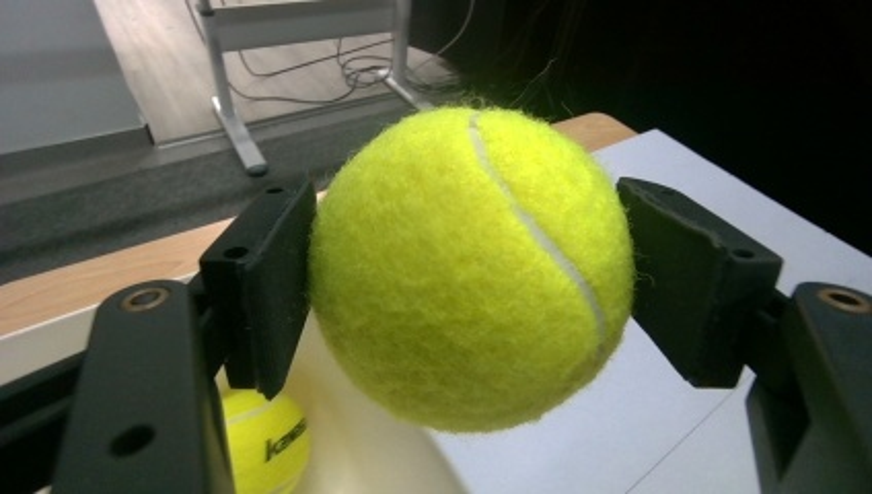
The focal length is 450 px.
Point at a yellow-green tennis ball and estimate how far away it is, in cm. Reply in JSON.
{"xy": [469, 262], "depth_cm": 7.7}
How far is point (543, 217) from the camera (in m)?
0.079
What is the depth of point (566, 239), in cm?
7.9
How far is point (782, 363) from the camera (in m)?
0.072
